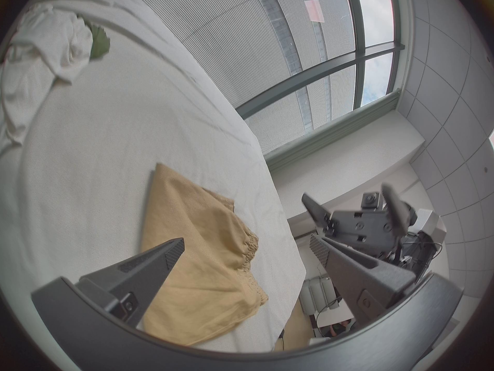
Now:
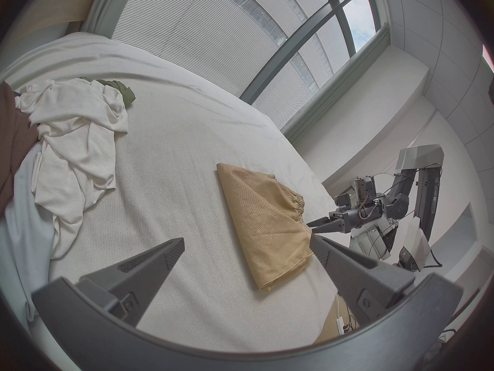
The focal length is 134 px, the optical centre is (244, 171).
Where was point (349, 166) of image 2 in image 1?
hidden
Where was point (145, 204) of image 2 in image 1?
[37, 179]
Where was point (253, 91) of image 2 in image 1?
[250, 107]
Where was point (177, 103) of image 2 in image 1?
[156, 79]
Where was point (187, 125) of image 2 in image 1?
[150, 105]
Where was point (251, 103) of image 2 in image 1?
[244, 118]
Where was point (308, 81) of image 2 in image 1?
[306, 119]
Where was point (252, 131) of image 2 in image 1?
[230, 144]
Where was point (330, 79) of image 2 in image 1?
[327, 124]
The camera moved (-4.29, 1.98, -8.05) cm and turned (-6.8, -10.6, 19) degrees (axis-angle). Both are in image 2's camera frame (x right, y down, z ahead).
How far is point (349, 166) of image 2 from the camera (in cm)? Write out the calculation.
Same point in image 1: hidden, so can't triangulate
Estimated depth ≈ 170.8 cm
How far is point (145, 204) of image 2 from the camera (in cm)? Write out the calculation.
Same point in image 1: (37, 179)
Lens distortion: too large to triangulate
Estimated depth ≈ 15.7 cm
